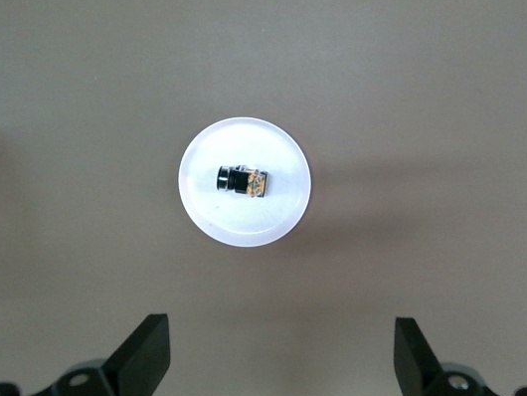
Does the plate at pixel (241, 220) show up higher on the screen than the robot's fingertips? Yes.
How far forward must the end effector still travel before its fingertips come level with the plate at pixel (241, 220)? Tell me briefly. Close to 0.398 m.
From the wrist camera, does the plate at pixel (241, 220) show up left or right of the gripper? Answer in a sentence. It's left for the plate at pixel (241, 220).
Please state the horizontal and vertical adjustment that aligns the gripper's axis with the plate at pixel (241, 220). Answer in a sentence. Go 0.087 m to the left and 0.035 m down.
